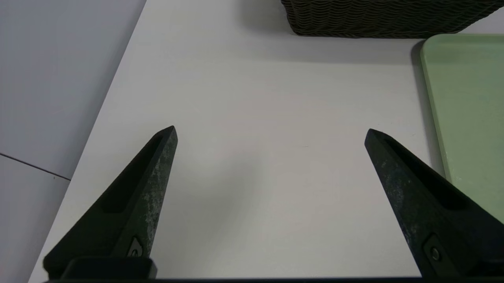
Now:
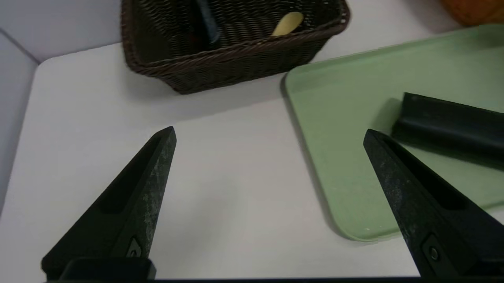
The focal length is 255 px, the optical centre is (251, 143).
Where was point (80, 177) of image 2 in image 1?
[179, 89]
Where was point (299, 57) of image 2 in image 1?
[454, 20]
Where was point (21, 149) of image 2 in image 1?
[129, 50]
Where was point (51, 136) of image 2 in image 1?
[158, 45]
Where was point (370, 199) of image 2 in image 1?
out of view
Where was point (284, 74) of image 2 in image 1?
[420, 40]
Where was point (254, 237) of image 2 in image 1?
[352, 201]
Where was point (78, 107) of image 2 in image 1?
[189, 24]
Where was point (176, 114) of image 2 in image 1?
[286, 55]
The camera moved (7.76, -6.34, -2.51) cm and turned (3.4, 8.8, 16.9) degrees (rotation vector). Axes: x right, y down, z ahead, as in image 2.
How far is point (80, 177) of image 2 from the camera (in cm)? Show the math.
In image 1: (179, 89)
Lens distortion: small
Corrected for the turn = (179, 89) rotated by (-3.4, -8.8, -16.9) degrees = (124, 132)
Parallax in y = 132 - 177 = -45 px
Pixels from centre = 132 - 143 = -11 px
Depth = (focal length * move down - pixels from centre * move ahead) / parallax = (255 * (-6.34) - (-11) * (-2.51)) / (-45) = (-1616.7 - 27.61) / (-45) = -1644.31 / (-45) = 36.5 cm
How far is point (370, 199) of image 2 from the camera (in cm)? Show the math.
In image 1: out of view, so can't triangulate
Depth by eye: about 31.0 cm
